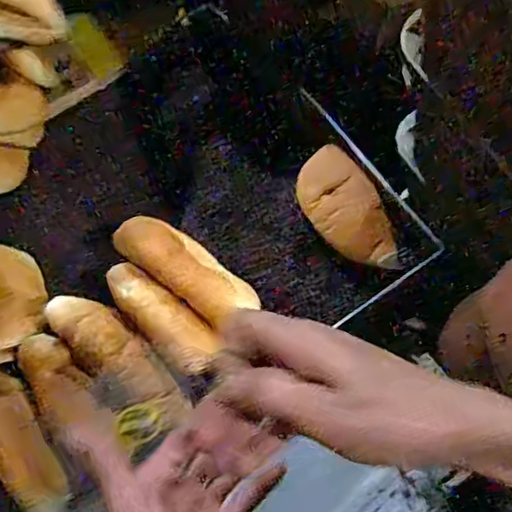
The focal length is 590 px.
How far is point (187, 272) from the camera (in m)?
0.521
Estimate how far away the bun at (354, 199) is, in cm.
60.8
